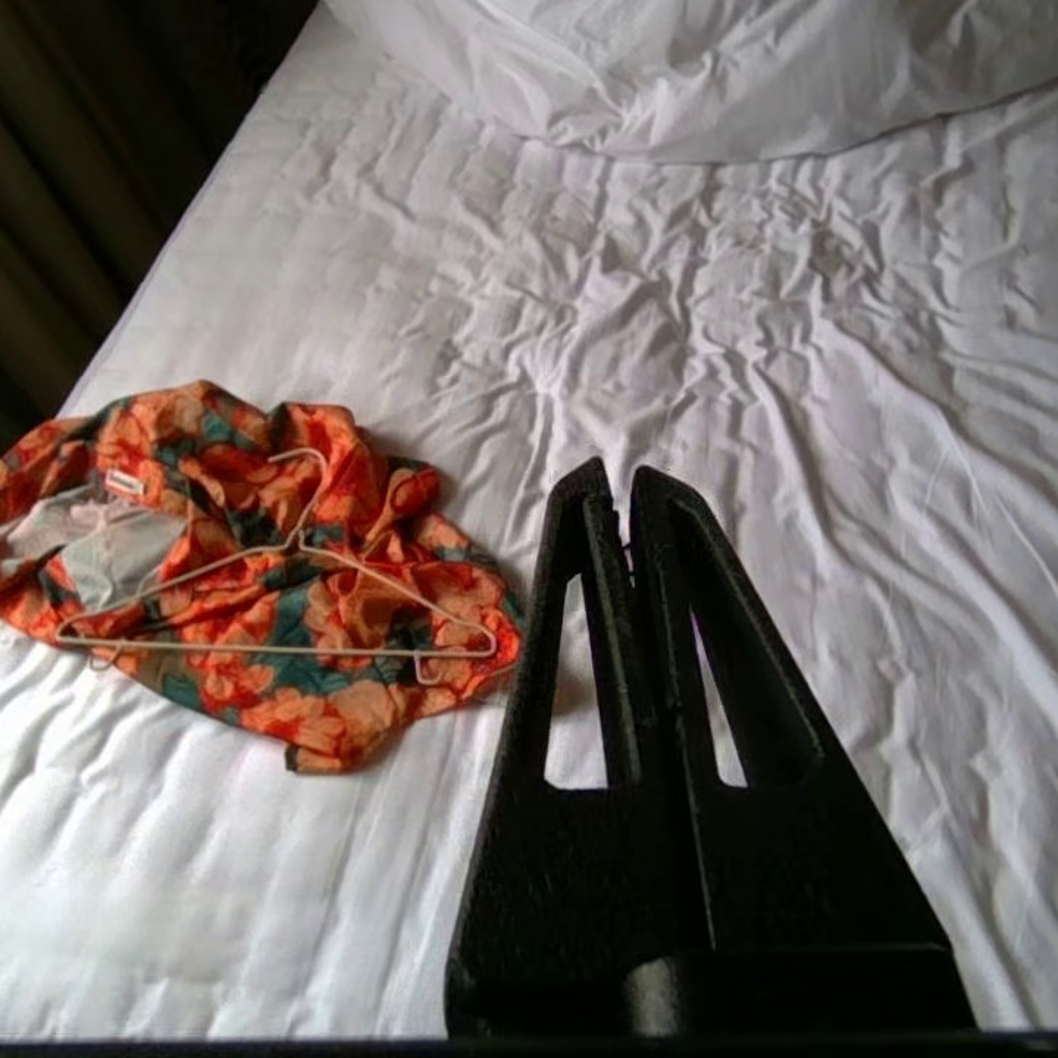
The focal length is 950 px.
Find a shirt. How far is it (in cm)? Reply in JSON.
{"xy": [228, 575], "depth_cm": 87.5}
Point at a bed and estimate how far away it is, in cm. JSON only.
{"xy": [930, 443], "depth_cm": 82.2}
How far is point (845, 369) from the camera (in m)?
0.890
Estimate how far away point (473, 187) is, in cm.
116.4
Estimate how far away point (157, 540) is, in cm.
90.5
